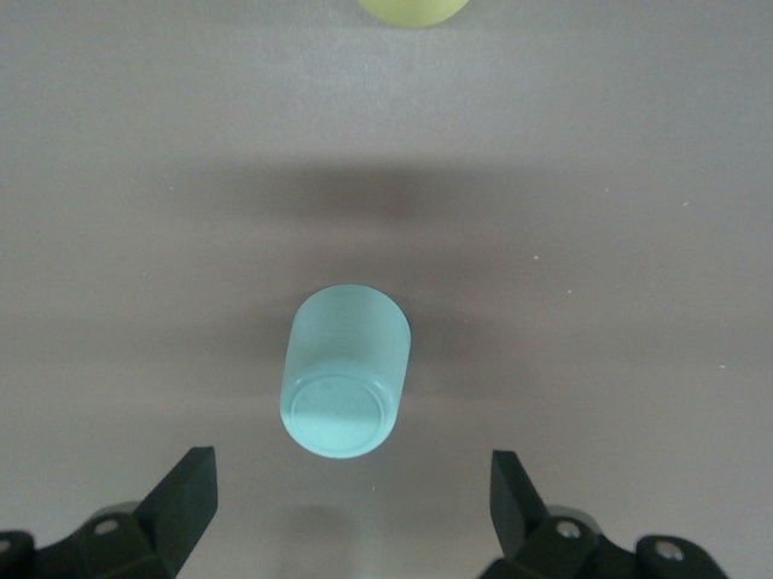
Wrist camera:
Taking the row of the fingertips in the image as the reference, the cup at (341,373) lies above it.
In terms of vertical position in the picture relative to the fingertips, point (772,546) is further down.
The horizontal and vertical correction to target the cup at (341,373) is 11mm left and 16mm up.
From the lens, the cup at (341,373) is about 217mm away.
